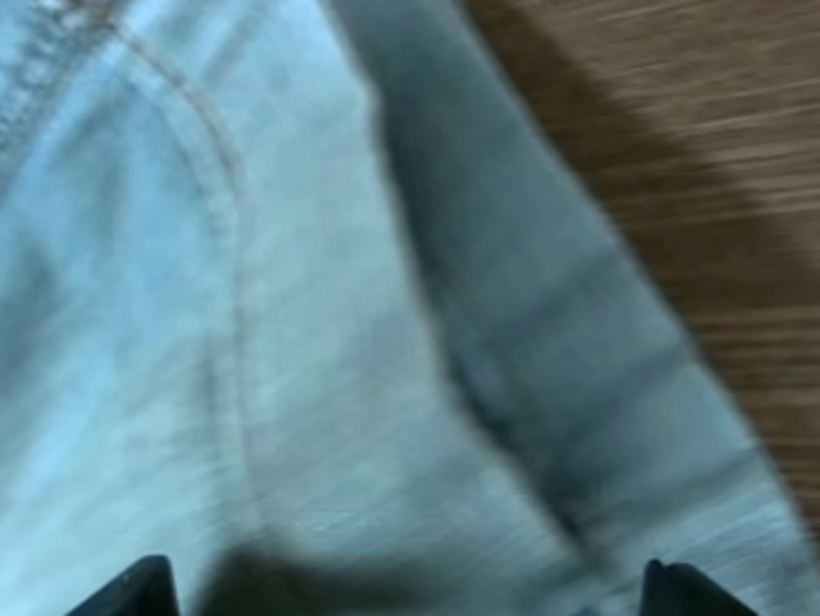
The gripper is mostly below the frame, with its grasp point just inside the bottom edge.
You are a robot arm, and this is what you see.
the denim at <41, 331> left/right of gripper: Left
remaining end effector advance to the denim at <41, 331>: 0.09 meters
